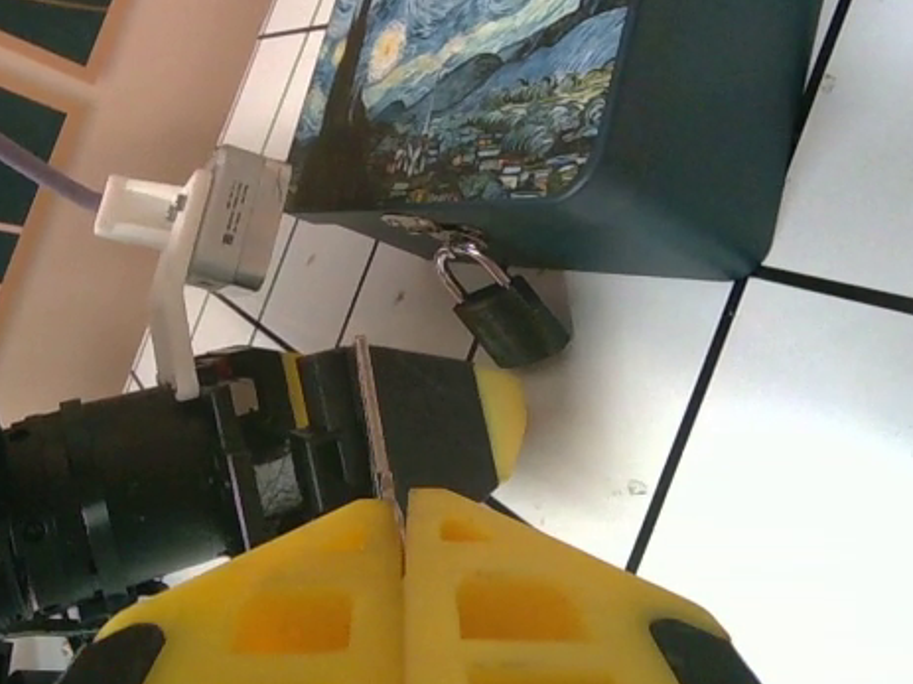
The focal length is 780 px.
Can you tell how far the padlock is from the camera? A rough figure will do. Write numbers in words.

two hundred fifty-nine millimetres

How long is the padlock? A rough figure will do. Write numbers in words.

fifty millimetres

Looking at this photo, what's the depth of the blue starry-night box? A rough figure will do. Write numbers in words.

one hundred ninety-four millimetres

